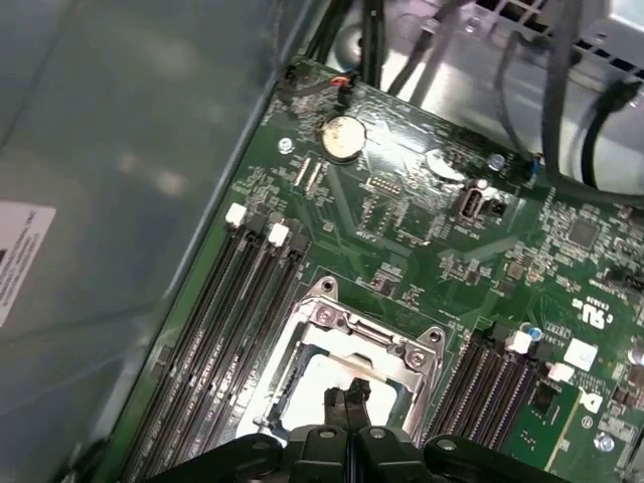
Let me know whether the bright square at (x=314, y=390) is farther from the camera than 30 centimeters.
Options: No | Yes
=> No
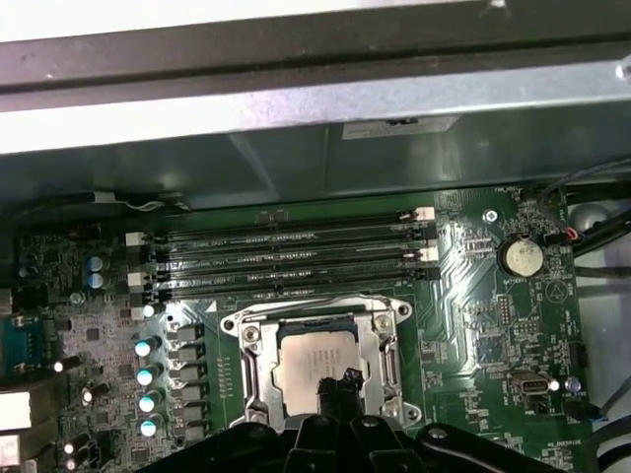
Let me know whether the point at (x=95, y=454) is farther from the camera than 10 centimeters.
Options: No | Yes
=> Yes
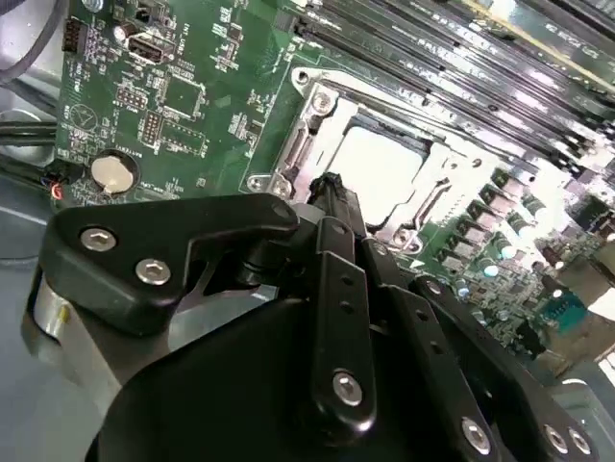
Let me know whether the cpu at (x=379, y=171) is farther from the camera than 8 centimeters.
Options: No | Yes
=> Yes
